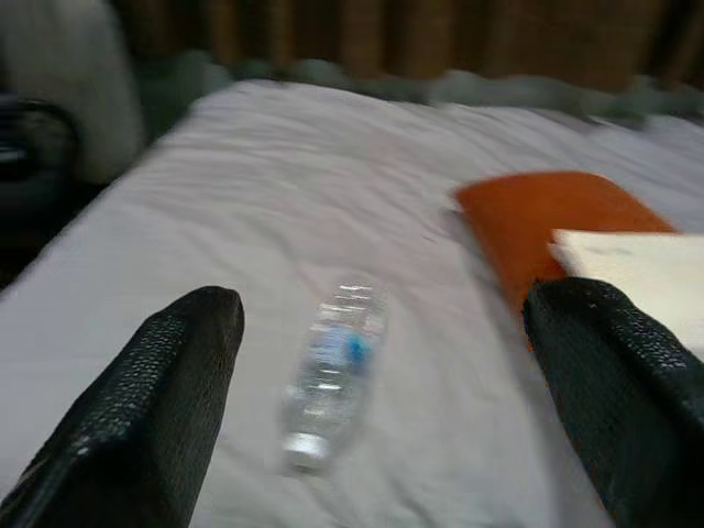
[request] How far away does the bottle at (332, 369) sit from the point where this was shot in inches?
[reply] 16.8 inches.
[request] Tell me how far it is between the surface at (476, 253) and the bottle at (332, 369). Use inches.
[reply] 10.8 inches.
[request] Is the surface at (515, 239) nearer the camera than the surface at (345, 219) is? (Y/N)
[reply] Y.
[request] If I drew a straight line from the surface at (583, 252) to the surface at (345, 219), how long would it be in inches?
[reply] 12.6 inches.
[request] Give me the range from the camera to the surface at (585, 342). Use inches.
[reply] 3.0 inches.
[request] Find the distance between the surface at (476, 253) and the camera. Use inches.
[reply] 23.4 inches.
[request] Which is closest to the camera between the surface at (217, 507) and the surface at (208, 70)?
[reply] The surface at (217, 507).
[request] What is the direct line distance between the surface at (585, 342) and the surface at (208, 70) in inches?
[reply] 44.0 inches.
